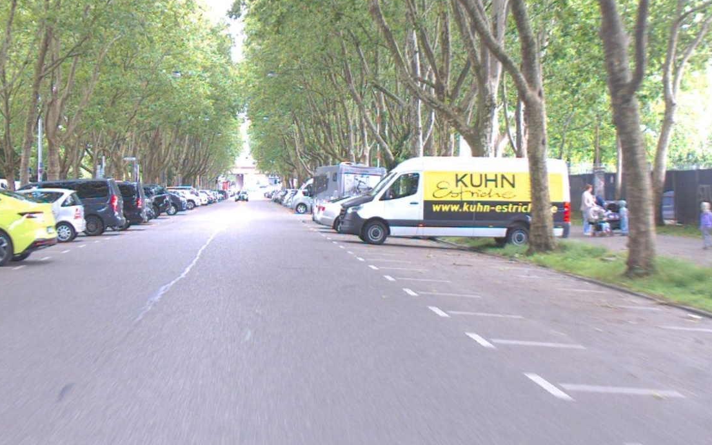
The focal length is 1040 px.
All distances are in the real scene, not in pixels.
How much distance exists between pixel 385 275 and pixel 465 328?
6.75 m

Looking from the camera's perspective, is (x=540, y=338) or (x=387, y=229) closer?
(x=540, y=338)

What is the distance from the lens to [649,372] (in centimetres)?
964

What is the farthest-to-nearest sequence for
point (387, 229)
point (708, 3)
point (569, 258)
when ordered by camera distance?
point (708, 3) > point (387, 229) > point (569, 258)

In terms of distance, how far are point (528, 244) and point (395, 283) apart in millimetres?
13320

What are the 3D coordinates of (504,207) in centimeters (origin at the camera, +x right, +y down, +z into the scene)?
(443, -42, 3154)

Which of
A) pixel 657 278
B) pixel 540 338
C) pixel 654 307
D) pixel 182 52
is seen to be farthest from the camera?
pixel 182 52

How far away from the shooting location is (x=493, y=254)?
27.9 metres

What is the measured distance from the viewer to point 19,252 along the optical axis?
20689 mm

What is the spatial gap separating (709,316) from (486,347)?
618 cm

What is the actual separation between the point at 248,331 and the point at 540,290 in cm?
791

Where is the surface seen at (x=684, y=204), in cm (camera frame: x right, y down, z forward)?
(1200, -64, 3914)

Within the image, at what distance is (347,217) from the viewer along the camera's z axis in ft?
103

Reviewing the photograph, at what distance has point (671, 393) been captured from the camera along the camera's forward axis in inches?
338

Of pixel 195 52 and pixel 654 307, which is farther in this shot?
pixel 195 52

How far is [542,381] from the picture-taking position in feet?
28.5

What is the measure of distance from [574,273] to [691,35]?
22042 millimetres

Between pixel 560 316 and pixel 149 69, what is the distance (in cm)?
6190

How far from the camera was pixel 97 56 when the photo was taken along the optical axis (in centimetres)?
5949

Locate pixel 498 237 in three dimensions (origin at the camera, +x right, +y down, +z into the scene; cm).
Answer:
(449, 44, 3337)

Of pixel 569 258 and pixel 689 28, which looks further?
pixel 689 28

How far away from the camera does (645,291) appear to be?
730 inches

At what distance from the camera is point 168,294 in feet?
48.7
